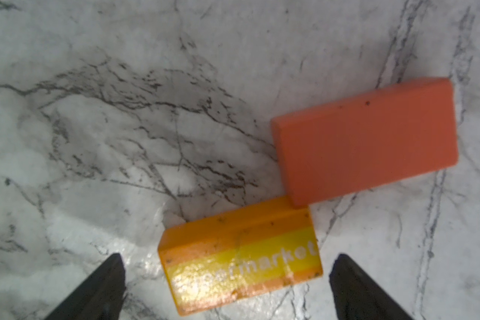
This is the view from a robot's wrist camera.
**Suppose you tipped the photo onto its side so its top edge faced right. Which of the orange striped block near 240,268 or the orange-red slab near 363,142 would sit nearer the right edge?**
the orange-red slab

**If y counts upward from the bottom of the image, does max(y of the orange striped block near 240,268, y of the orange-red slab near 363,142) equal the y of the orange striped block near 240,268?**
no

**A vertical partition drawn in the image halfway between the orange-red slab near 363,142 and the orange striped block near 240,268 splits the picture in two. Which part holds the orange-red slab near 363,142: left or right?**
right

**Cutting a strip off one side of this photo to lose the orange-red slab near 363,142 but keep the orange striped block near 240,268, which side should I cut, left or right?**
right

